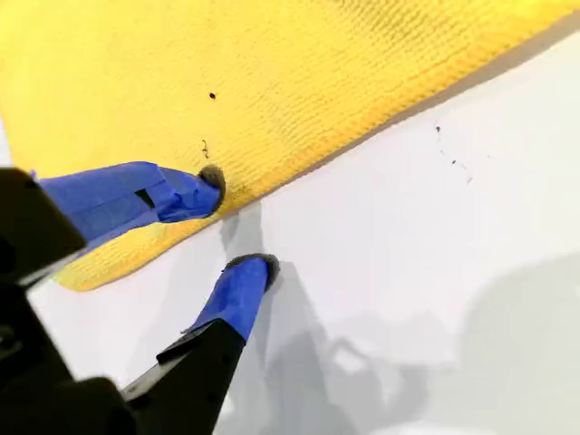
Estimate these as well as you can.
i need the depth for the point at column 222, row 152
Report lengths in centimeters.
16.0 centimeters
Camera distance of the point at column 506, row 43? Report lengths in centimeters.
10.1 centimeters
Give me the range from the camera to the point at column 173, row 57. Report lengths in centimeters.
17.6 centimeters
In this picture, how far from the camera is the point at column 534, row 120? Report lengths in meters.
0.102 meters
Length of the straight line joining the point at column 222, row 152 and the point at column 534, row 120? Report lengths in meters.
0.105 meters
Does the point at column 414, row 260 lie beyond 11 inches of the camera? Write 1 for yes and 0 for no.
0
